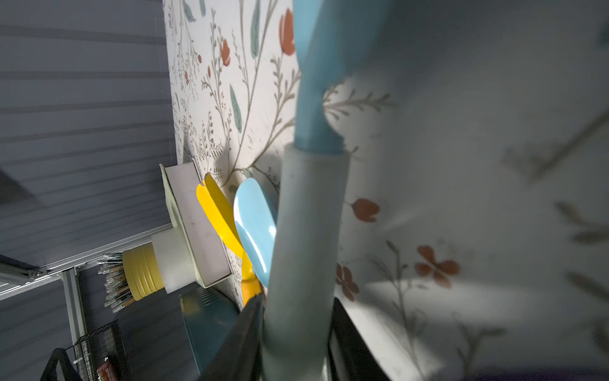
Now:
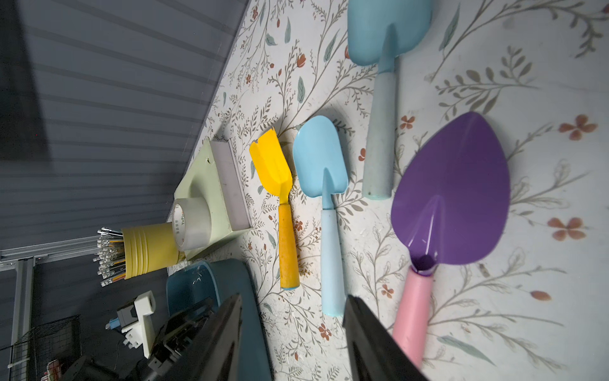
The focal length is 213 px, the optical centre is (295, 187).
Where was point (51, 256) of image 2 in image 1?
[88, 263]
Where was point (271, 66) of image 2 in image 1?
[199, 59]
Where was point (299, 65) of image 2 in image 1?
[225, 61]
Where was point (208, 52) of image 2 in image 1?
[148, 37]
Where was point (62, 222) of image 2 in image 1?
[84, 237]
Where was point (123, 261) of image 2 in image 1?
[127, 288]
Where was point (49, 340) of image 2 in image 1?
[98, 342]
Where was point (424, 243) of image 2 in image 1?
out of view
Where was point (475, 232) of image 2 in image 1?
out of view
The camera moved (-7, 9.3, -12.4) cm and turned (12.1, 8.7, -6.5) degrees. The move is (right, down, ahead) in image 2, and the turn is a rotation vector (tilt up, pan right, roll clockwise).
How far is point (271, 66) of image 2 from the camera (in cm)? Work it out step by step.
Match in image 1: (199, 59)
Lens distortion: small, but non-square pixels can throw off triangulation
Depth ≈ 32.0 cm
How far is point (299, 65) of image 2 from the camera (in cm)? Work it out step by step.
Match in image 1: (225, 61)
Lens distortion: small, but non-square pixels can throw off triangulation
Depth ≈ 27.9 cm
